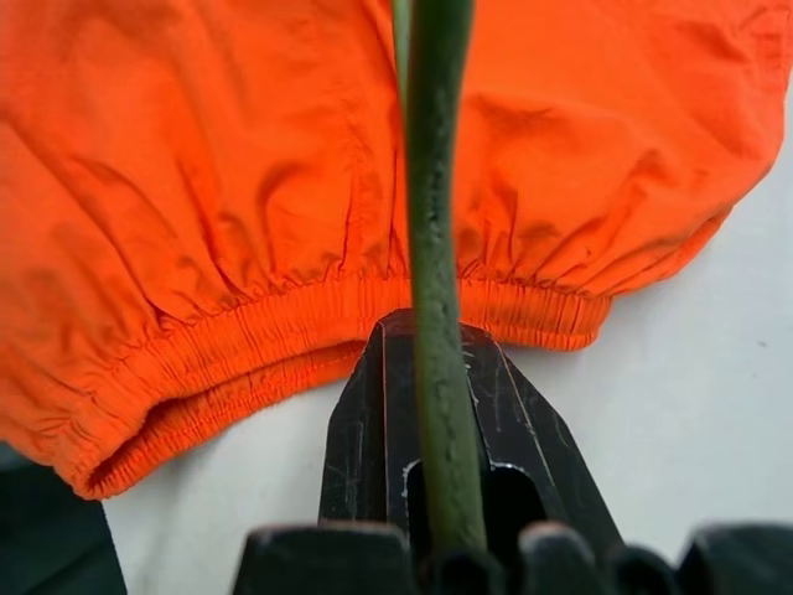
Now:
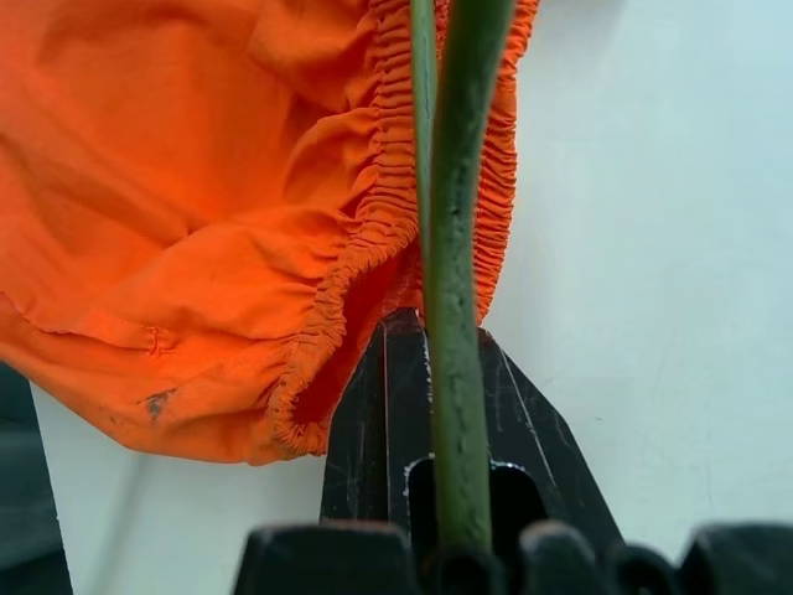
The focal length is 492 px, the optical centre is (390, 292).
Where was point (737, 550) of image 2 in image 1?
on the gripper
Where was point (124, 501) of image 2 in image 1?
hidden
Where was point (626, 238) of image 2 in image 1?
hidden
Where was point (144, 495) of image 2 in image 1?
hidden
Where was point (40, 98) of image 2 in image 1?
out of view
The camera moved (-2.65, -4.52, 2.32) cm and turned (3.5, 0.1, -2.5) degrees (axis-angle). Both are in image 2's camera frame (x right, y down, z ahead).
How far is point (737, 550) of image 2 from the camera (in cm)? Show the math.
In image 1: it moves with the camera, so can't triangulate
Estimated depth ≈ 4.4 cm
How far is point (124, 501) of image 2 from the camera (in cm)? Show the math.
In image 1: hidden, so can't triangulate
Estimated depth ≈ 16.6 cm
